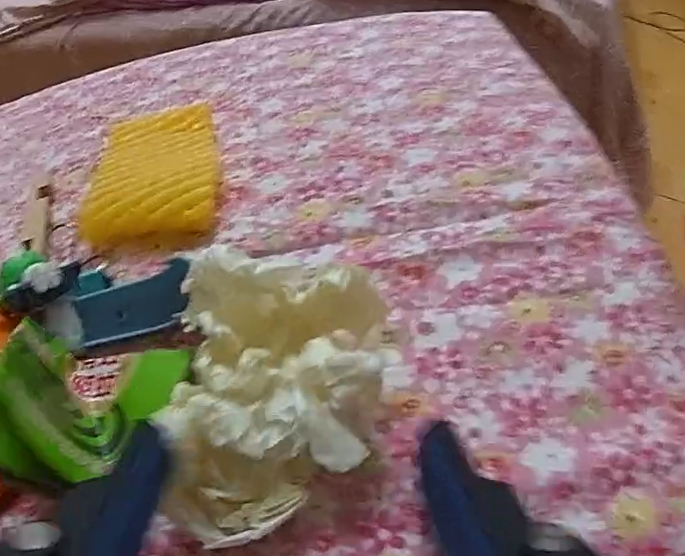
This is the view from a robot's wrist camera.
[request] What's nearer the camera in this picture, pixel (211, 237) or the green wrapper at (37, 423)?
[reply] The green wrapper at (37, 423)
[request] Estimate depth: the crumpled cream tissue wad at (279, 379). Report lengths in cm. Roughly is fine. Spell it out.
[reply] Thirteen centimetres
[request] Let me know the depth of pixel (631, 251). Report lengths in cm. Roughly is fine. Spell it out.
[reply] Seventeen centimetres
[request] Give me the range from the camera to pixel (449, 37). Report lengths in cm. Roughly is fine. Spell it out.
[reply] Thirty centimetres
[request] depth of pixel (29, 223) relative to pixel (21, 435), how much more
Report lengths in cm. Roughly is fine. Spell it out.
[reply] Nine centimetres
